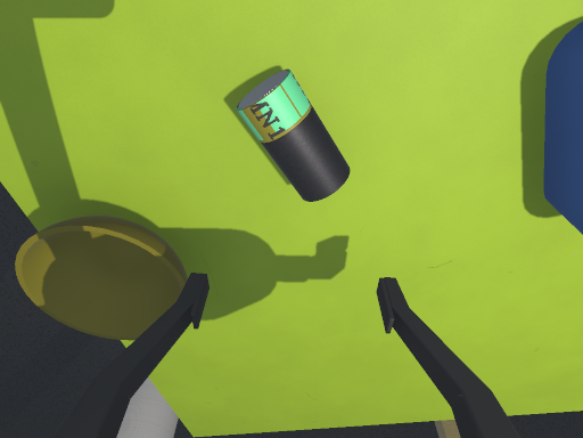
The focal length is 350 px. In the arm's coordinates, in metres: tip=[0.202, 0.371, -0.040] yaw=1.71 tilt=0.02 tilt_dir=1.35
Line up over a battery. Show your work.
Battery: pixel (294, 136)
Going straight down, the gripper lands at: (293, 228)
Error right in the image ~ 0.000 m
Error up in the image ~ 0.065 m
Image right, in the arm's axes = (cos(yaw), sin(yaw)) = (cos(1.71), sin(1.71)) = (-0.139, 0.990)
Image up, in the arm's axes = (-sin(yaw), cos(yaw)) = (-0.990, -0.139)
Move = error right * image right + error up * image up = 0.000 * (-0.139, 0.990) + 0.065 * (-0.990, -0.139) = (-0.064, -0.009) m
Goal = tip + move = (0.202, 0.371) + (-0.064, -0.009) = (0.138, 0.362) m
Length of the move = sqrt((-0.064)**2 + (-0.009)**2) = 0.065 m
Already lined up (within 0.02 m)? 0.065 >= 0.02, so no
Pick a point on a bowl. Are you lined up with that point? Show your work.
Bowl: pixel (100, 275)
Going straight down, the gripper lands at: (293, 228)
Error right in the image ~ -0.115 m
Error up in the image ~ -0.033 m
Image right, in the arm's axes = (cos(yaw), sin(yaw)) = (cos(1.71), sin(1.71)) = (-0.139, 0.990)
Image up, in the arm's axes = (-sin(yaw), cos(yaw)) = (-0.990, -0.139)
Move = error right * image right + error up * image up = -0.115 * (-0.139, 0.990) + (-0.033) * (-0.990, -0.139) = (0.049, -0.109) m
Goal = tip + move = (0.202, 0.371) + (0.049, -0.109) = (0.251, 0.262) m
Length of the move = sqrt(0.049**2 + (-0.109)**2) = 0.120 m
Lined up (within 0.02 m)? 0.120 >= 0.02, so no
